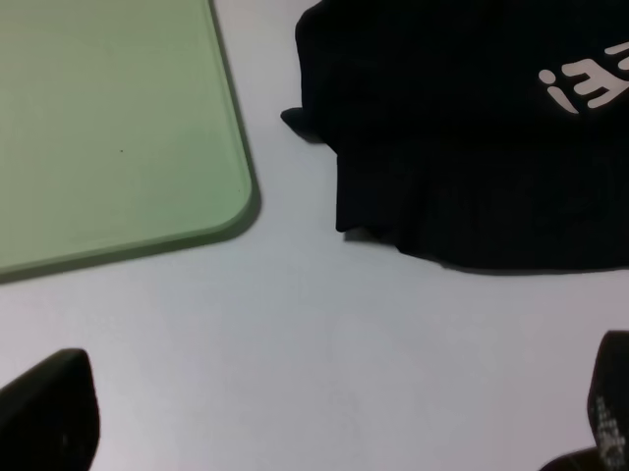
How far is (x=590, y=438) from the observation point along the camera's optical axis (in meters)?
0.330

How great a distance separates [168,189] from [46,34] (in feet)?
0.580

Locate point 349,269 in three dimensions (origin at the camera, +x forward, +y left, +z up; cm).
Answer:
(37.8, -2.3, -2.4)

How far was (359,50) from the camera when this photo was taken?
45.8 centimetres

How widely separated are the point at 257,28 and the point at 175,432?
321mm

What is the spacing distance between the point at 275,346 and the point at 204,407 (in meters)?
0.052

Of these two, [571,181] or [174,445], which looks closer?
[174,445]

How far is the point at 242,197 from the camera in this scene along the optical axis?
1.300 feet

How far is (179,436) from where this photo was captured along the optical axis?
0.322 m

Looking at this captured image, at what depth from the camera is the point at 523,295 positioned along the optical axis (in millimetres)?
372

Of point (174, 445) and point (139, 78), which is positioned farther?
point (139, 78)

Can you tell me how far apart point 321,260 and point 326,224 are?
28 millimetres

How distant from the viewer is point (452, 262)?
1.243ft

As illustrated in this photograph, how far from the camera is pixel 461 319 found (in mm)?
363

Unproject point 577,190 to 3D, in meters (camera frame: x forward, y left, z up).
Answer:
(0.406, -0.178, 0.028)

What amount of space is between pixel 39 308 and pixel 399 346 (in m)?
0.213

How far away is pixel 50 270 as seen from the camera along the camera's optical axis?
367mm

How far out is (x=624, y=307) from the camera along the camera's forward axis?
1.216ft

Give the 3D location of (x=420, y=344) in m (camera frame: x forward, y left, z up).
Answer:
(0.354, -0.063, -0.067)

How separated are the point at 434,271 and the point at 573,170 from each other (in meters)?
0.127
